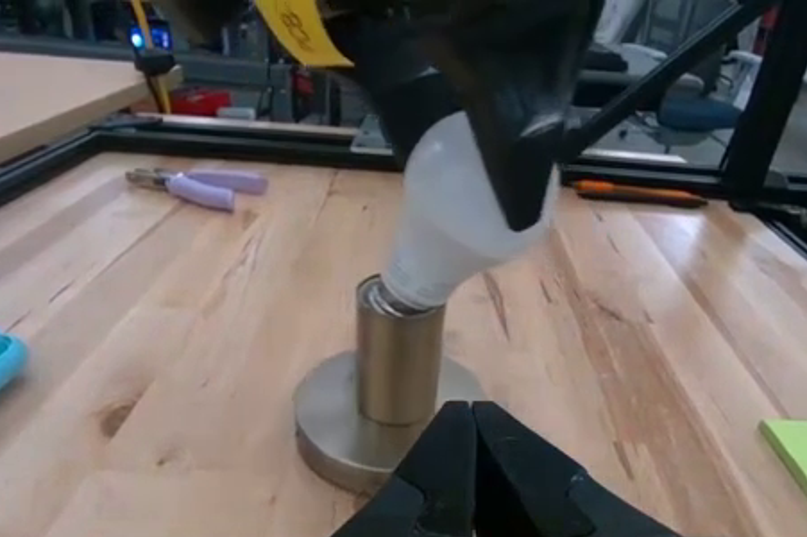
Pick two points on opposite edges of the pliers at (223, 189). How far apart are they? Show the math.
Real size ~ 10.7 cm
Edges: (152, 188), (265, 191)
Size in the image = sqrt((265 - 152)**2 + (191 - 188)**2) = 113 px
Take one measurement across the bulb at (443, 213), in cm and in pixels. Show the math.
Real size ~ 4.6 cm
Edges: (405, 190), (513, 257)
Size in the image = sqrt((513 - 405)**2 + (257 - 190)**2) = 127 px
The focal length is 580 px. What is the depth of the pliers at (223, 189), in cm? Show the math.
Distance from the camera = focal length * real size / size in the image = 580 * 10.7 / 113 = 54.9 cm
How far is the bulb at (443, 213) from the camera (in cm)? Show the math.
Distance from the camera = focal length * real size / size in the image = 580 * 4.6 / 127 = 21.0 cm
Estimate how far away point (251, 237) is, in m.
0.479
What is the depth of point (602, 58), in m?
1.062
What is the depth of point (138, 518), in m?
0.240
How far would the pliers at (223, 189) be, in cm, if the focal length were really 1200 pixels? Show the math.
Distance from the camera = focal length * real size / size in the image = 1200 * 10.7 / 113 = 113.6 cm
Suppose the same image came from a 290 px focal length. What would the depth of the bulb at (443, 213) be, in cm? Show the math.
Distance from the camera = focal length * real size / size in the image = 290 * 4.6 / 127 = 10.5 cm
